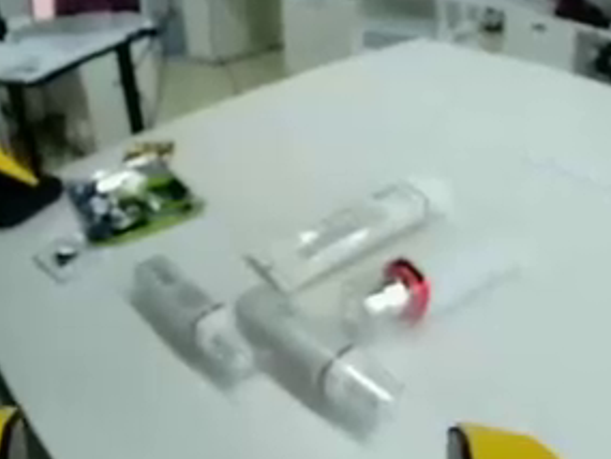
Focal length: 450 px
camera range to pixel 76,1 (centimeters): 67.9
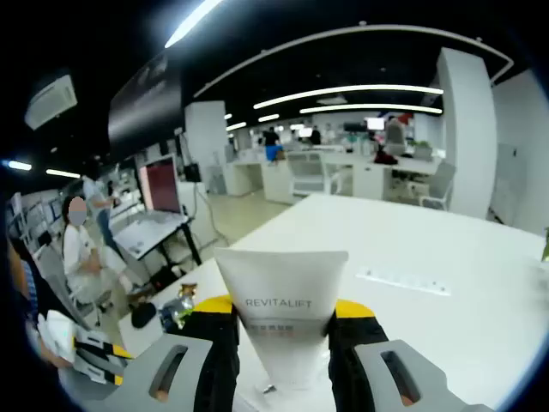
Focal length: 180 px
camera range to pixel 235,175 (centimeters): 352.6
